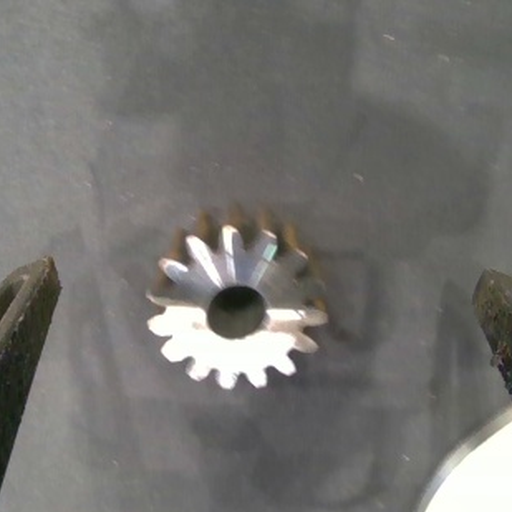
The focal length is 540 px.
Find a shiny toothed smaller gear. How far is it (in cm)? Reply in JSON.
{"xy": [234, 292], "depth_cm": 12.9}
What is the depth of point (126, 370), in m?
0.166
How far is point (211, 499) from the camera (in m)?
0.188
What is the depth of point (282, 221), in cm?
14.6
